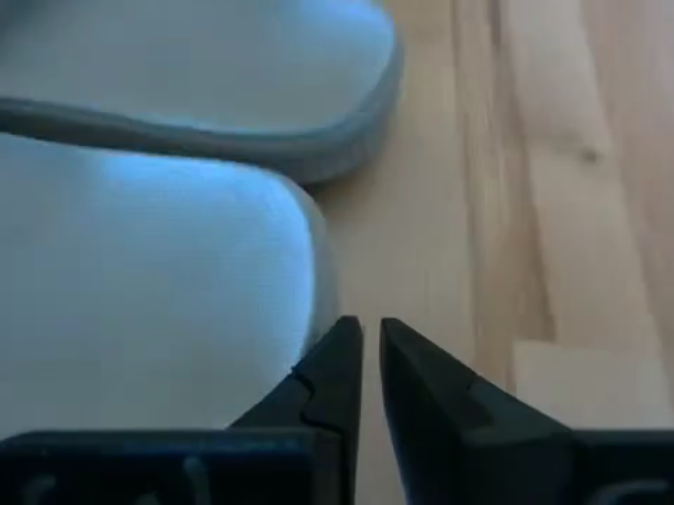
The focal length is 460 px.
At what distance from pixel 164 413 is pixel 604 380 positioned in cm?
11.6

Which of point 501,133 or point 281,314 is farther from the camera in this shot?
point 501,133

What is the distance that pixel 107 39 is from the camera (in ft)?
0.480

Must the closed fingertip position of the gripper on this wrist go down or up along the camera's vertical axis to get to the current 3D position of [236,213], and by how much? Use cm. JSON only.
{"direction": "up", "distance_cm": 3.0}

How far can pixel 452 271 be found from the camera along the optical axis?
143 millimetres

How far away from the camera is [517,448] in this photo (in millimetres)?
43

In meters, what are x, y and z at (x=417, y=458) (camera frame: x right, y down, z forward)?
(0.013, 0.033, 0.073)

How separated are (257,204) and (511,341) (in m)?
0.083

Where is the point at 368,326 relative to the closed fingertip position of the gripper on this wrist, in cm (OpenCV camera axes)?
(0.1, 0.1, 2.5)

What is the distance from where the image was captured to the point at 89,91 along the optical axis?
0.431 feet

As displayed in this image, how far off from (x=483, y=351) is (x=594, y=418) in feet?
0.108

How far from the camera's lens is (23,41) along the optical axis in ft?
0.475

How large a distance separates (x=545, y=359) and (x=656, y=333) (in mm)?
36

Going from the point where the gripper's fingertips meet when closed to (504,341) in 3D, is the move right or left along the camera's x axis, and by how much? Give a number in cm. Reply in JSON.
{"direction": "right", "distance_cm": 4.0}

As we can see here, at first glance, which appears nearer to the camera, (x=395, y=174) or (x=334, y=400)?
(x=334, y=400)

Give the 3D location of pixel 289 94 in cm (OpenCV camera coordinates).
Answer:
(-1.4, -4.6, 13.3)

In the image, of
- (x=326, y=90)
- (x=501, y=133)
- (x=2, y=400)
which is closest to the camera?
(x=2, y=400)

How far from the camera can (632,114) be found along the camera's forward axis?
17.7cm

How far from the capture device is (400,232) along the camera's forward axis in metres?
0.150

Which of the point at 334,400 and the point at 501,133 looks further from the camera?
the point at 501,133

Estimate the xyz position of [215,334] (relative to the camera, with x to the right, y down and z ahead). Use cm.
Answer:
(-2.7, 1.8, 10.1)

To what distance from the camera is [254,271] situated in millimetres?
105

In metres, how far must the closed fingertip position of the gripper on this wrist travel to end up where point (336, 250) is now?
0.043

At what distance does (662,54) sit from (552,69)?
5.0cm

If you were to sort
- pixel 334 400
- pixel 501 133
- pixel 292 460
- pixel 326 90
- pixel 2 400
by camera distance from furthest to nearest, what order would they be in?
1. pixel 501 133
2. pixel 326 90
3. pixel 2 400
4. pixel 334 400
5. pixel 292 460

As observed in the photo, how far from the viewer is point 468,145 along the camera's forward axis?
0.553 feet

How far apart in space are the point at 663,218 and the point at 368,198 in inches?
3.93
